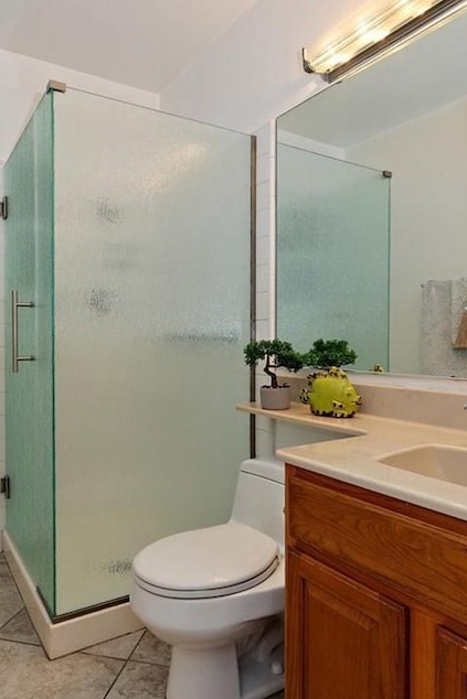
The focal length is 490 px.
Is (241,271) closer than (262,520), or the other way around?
(262,520)

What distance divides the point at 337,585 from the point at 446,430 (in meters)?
0.59

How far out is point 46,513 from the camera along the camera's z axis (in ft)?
5.65

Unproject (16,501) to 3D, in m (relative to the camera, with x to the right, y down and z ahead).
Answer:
(-1.03, 0.72, 2.21)

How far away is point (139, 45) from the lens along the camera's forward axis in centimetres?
239

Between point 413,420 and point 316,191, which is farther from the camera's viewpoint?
point 316,191

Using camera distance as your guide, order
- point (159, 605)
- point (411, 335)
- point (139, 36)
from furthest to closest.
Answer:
point (139, 36)
point (411, 335)
point (159, 605)

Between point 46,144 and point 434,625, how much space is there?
1.77m

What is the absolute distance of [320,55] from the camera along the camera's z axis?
5.74 feet

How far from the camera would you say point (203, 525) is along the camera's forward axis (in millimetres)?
2022

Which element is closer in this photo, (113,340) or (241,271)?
(113,340)

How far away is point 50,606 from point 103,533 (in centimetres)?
31

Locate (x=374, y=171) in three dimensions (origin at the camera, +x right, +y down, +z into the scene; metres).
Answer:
(0.45, -0.56, 1.65)

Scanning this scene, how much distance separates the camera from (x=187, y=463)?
1.98m

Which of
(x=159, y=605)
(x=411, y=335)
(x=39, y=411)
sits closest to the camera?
(x=159, y=605)

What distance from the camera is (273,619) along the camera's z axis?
1420 mm

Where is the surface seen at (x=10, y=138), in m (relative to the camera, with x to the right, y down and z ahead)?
(-1.12, -1.05, 2.44)

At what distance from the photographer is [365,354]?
1.66 m

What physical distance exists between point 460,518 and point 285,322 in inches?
50.8

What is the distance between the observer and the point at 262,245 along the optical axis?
2.10 metres

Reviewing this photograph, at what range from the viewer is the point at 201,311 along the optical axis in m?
2.02

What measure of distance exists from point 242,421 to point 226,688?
101cm

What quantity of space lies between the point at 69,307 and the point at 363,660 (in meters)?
1.35
